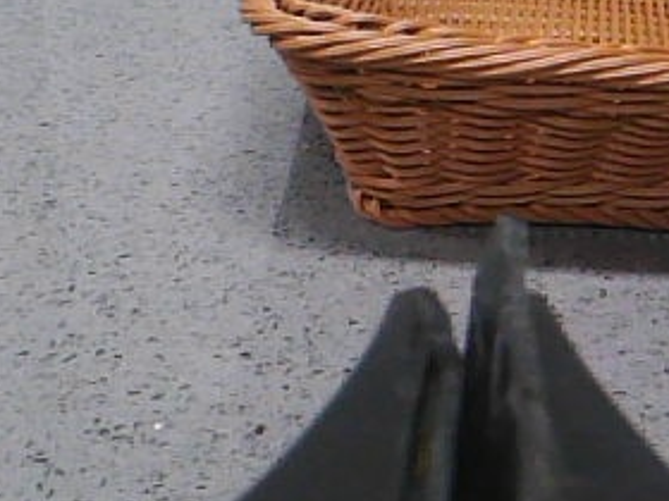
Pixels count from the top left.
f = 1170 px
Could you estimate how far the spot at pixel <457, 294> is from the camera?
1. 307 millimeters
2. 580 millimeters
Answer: 1.
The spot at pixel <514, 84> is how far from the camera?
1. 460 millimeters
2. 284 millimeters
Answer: 2.
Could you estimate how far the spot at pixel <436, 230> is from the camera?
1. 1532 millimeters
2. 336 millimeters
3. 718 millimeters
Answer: 2.
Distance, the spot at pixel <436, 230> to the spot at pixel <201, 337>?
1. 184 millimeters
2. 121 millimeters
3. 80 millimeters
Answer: 3.
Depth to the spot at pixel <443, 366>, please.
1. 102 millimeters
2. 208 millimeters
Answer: 1.
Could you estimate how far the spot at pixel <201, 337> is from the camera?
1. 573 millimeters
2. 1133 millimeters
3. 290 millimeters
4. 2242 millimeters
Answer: 3.
